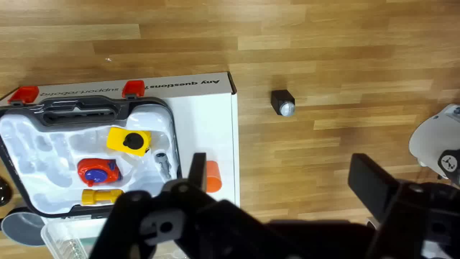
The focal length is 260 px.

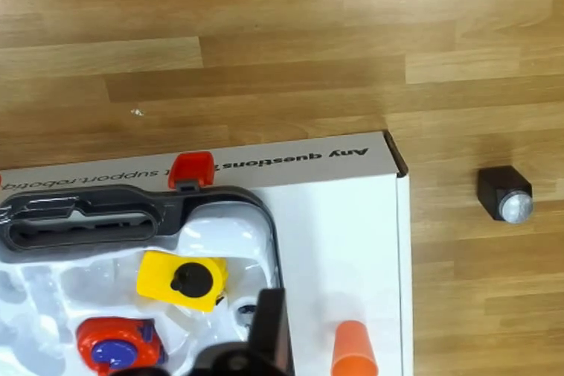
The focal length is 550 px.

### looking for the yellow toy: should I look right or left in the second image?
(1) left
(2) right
(1)

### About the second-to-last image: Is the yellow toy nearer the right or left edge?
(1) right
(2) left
(2)

